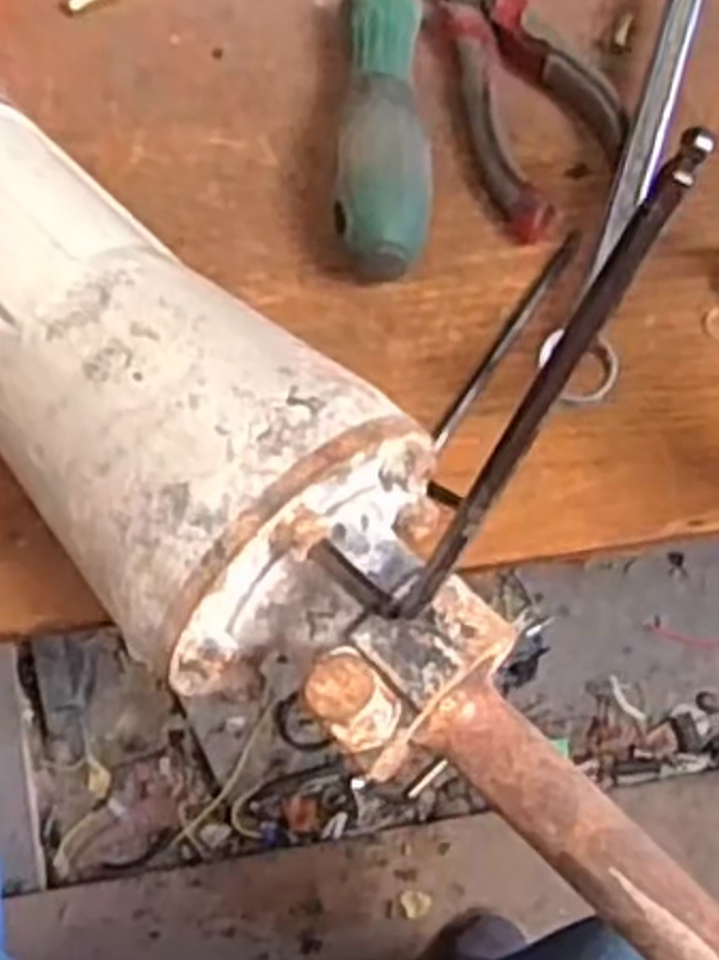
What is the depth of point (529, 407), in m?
0.239
